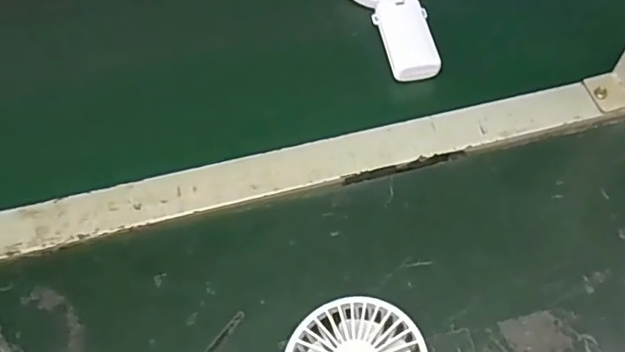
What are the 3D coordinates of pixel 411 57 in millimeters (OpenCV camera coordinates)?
(92, -109, 494)

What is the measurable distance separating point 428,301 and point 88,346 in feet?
0.77

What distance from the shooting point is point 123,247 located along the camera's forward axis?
430 mm

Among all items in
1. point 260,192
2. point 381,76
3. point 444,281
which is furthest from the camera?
point 381,76

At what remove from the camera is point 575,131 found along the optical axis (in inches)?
18.20

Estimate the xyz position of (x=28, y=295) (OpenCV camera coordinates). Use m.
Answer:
(-0.197, 0.084, 0.416)

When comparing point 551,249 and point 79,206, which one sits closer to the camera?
point 551,249

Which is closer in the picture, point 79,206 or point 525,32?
point 79,206

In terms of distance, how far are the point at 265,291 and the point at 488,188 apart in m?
0.20

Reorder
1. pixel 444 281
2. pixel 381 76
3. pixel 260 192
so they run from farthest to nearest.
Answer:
pixel 381 76
pixel 260 192
pixel 444 281

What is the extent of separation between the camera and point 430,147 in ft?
1.49

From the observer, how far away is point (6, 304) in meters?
0.41

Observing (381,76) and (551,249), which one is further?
(381,76)

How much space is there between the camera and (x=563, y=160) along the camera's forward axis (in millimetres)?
445

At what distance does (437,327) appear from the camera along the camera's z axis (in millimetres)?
379

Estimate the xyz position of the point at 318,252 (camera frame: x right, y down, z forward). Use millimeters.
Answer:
(6, 58, 419)

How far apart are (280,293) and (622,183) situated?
0.29 m

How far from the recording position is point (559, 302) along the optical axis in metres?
0.38

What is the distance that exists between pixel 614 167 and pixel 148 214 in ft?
1.26

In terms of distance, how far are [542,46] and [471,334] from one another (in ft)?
1.12

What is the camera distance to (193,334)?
0.39 metres

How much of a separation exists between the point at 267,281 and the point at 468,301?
14.8 cm

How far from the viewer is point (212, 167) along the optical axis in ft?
1.48
